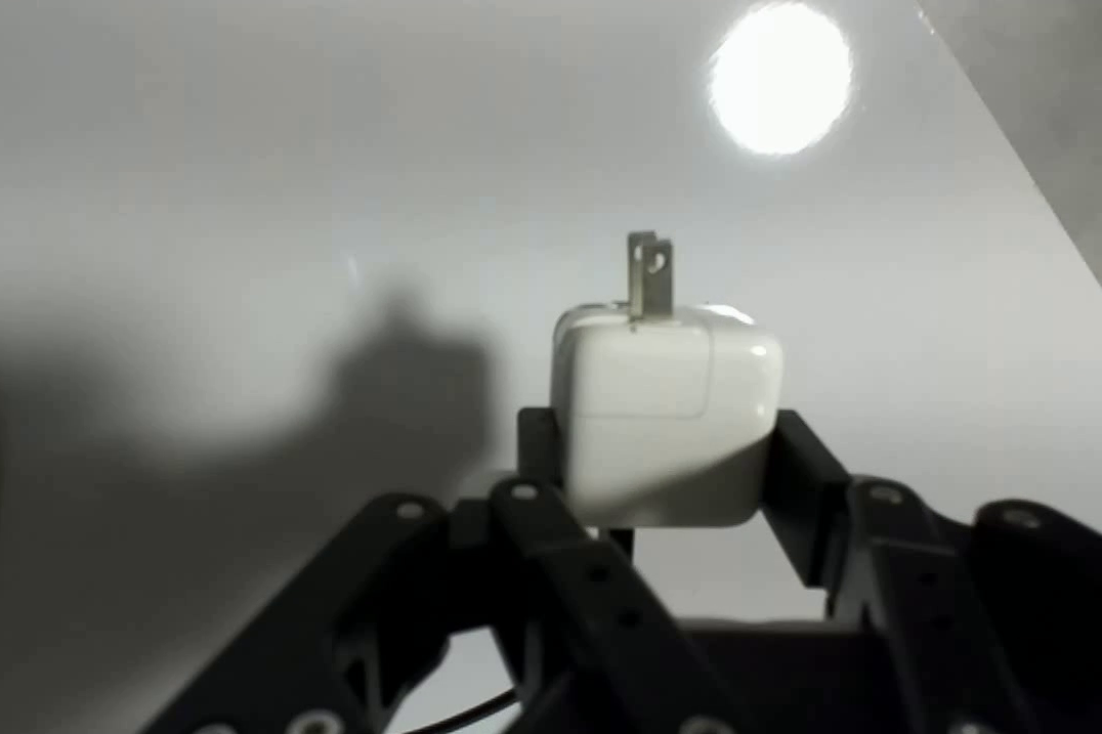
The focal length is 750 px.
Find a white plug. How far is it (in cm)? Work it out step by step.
Pixel: (663, 379)
Edge pixels: (551, 375), (781, 391)
Apparent size = √((781 − 551)² + (391 − 375)²) = 231 px
Actual size ≈ 4.5 cm
Distance from the camera = focal length × actual size ÷ apparent size = 750 × 4.5 ÷ 231 = 14.6 cm
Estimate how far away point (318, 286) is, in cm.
24.3
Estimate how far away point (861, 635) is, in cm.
9.6
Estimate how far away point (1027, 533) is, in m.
0.113
